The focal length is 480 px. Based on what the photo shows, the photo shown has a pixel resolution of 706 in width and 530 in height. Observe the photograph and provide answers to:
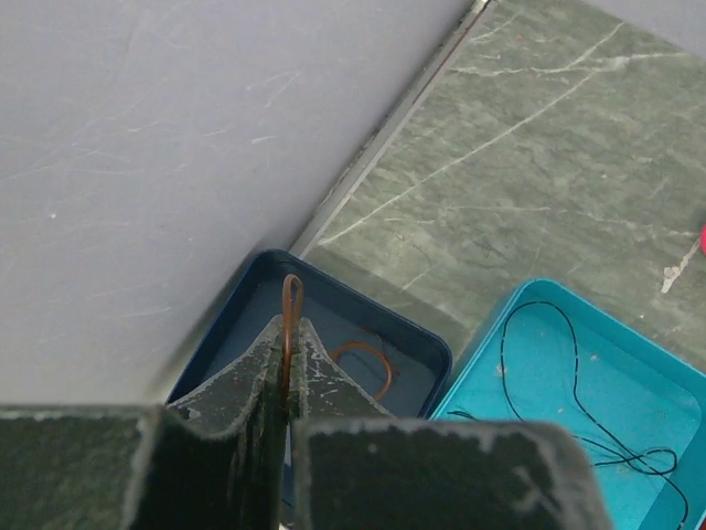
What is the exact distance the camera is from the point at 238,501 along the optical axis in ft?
0.179

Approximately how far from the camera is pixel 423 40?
0.466 m

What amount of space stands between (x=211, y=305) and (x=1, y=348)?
19.5 cm

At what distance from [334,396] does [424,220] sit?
0.390 m

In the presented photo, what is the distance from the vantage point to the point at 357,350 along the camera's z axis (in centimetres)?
43.3

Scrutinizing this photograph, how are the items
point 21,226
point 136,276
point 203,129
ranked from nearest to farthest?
point 21,226 → point 203,129 → point 136,276

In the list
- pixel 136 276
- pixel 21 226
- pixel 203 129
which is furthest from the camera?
pixel 136 276

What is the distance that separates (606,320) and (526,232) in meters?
0.106

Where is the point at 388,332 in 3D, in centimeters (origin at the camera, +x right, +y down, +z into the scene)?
(3.1, 6.1, 43.1)

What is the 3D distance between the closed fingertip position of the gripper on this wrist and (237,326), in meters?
0.310

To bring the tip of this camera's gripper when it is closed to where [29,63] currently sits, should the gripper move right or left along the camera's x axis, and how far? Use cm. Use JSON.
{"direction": "left", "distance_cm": 8.4}

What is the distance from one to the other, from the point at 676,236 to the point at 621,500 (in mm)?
232

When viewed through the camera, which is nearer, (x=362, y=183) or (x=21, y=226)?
(x=21, y=226)

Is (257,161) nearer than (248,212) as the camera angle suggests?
Yes

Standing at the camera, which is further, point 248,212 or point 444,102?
point 444,102

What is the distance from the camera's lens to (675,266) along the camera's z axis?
442mm

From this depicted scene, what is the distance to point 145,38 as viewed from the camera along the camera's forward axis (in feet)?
0.580

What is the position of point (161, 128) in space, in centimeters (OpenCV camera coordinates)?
(-8.9, -6.3, 21.4)

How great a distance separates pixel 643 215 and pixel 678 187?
4.3 centimetres

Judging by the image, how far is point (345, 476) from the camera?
0.103 feet

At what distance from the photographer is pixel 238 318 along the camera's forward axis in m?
0.442

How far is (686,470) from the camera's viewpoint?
1.269 feet

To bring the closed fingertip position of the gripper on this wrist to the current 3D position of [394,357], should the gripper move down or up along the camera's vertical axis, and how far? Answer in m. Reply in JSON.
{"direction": "down", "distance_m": 0.064}

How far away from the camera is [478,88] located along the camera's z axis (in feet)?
1.607

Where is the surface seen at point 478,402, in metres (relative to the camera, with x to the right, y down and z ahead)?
(0.107, 0.119, 0.420)

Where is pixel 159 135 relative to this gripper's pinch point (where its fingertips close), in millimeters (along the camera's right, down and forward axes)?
(-72, -79, 68)

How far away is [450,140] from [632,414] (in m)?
0.289
